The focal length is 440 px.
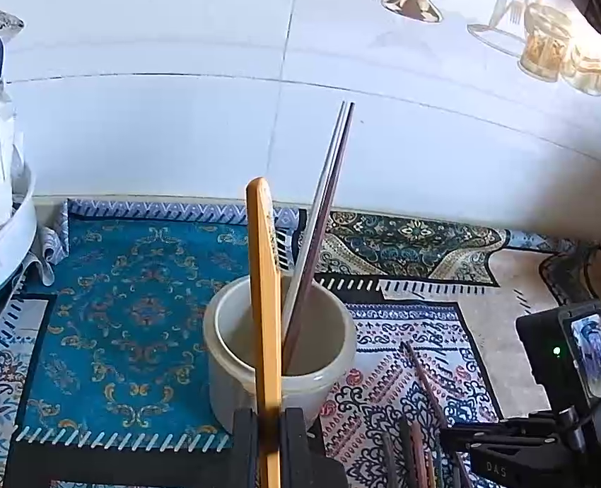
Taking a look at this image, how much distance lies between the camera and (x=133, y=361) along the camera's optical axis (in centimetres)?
32.0

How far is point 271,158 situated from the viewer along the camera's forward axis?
41.2 cm

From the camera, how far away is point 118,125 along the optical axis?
0.367 metres

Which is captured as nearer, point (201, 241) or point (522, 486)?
point (522, 486)

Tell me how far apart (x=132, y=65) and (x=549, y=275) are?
0.555 meters

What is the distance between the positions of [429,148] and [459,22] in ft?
0.441

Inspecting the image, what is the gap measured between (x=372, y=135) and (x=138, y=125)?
21.8 centimetres

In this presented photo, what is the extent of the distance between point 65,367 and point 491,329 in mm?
411

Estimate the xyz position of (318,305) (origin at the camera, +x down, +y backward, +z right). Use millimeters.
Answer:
(40, -286, 12)

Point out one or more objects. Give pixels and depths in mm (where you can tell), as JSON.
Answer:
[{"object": "loose chopsticks", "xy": [420, 473], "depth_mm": 285}, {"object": "white cup", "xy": [229, 346]}, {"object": "yellow chopstick", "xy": [264, 310], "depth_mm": 106}]

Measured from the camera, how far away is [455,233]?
45.5cm

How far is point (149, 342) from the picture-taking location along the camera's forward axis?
337mm

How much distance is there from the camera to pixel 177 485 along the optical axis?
251mm

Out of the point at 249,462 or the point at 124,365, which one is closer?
the point at 249,462

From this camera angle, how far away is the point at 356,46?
0.349 m

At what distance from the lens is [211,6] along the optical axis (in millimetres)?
313

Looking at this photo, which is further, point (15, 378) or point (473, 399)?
point (473, 399)

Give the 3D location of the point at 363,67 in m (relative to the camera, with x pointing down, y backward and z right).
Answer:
(-0.158, -0.363, 0.057)
